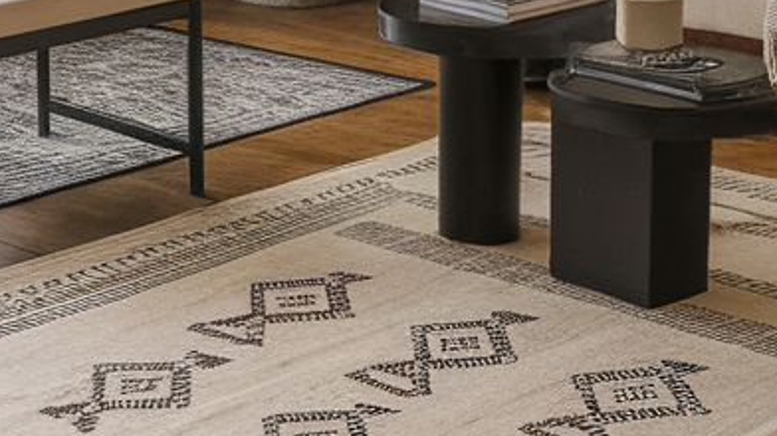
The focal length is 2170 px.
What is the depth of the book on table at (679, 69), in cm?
354.9
